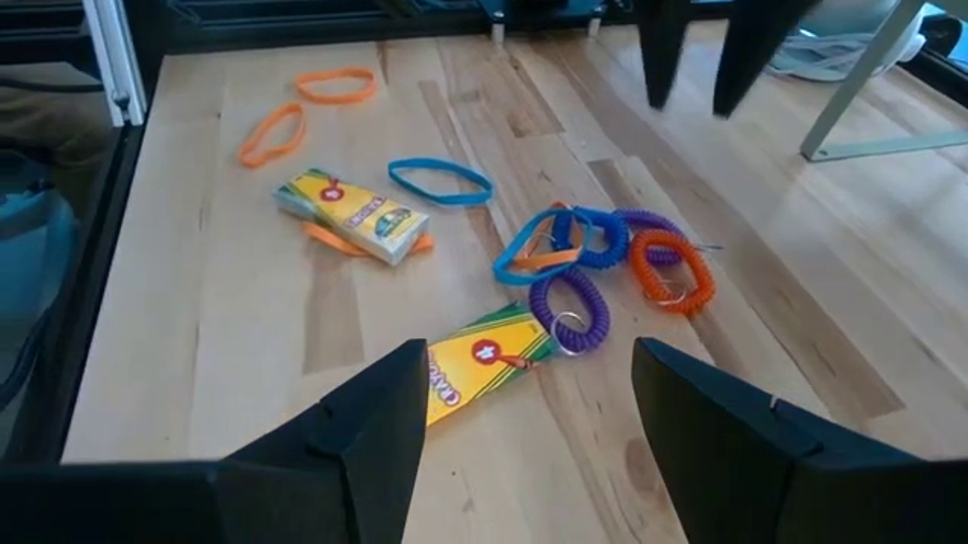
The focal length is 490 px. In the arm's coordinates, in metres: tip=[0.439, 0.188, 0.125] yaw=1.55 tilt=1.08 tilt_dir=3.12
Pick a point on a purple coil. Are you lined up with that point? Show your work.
Purple coil: at (580, 342)
Spot straight below the gripper: (521, 519)
Offset right in the picture ≈ 0.034 m
Offset up in the picture ≈ 0.088 m
Picture right, in the arm's axes = (cos(yaw), sin(yaw)) = (cos(1.55), sin(1.55)) = (0.021, 1.000)
Picture up, in the arm's axes = (-sin(yaw), cos(yaw)) = (-1.000, 0.021)
Move = offset right × picture right + offset up × picture up = 0.034 × (0.021, 1.000) + 0.088 × (-1.000, 0.021) = (-0.087, 0.036) m
Goal = tip + move = (0.439, 0.188) + (-0.087, 0.036) = (0.352, 0.224) m
Distance to move = √((-0.087)² + 0.036²) = 0.094 m
Lined up (within 0.02 m)? 0.094 ≥ 0.02, so no
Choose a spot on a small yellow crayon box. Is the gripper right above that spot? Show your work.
Small yellow crayon box: at (492, 349)
Spot straight below the gripper: (521, 519)
Offset right in the picture ≈ -0.013 m
Offset up in the picture ≈ 0.077 m
Picture right, in the arm's axes = (cos(yaw), sin(yaw)) = (cos(1.55), sin(1.55)) = (0.021, 1.000)
Picture up, in the arm's axes = (-sin(yaw), cos(yaw)) = (-1.000, 0.021)
Move = offset right × picture right + offset up × picture up = -0.013 × (0.021, 1.000) + 0.077 × (-1.000, 0.021) = (-0.077, -0.011) m
Goal = tip + move = (0.439, 0.188) + (-0.077, -0.011) = (0.362, 0.177) m
Distance to move = √((-0.077)² + (-0.011)²) = 0.078 m
Lined up (within 0.02 m)? 0.078 ≥ 0.02, so no
